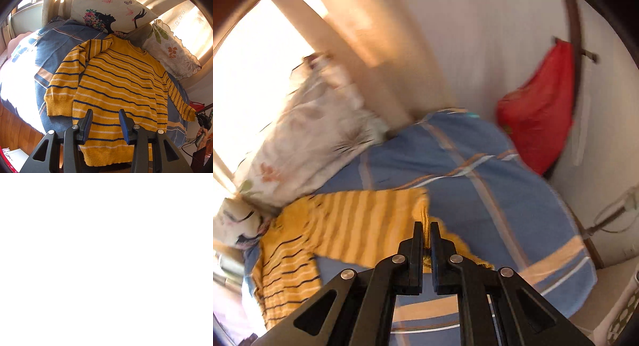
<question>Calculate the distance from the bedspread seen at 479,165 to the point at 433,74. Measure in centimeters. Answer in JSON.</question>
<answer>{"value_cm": 23.9}</answer>
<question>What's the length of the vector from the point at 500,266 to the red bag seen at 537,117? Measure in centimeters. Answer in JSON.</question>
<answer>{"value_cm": 35.8}</answer>
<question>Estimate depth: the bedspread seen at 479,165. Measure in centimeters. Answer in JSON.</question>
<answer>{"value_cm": 25.4}</answer>
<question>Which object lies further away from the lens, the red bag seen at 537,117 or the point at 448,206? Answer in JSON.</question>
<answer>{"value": "red bag seen at 537,117"}</answer>
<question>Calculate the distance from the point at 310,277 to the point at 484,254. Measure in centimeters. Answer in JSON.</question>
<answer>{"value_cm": 34.1}</answer>
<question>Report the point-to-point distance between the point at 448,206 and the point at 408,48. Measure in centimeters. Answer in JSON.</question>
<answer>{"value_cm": 32.0}</answer>
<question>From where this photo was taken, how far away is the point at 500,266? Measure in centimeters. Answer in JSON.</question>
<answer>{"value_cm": 17.3}</answer>
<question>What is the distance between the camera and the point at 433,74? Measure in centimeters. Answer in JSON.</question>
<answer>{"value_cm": 31.7}</answer>
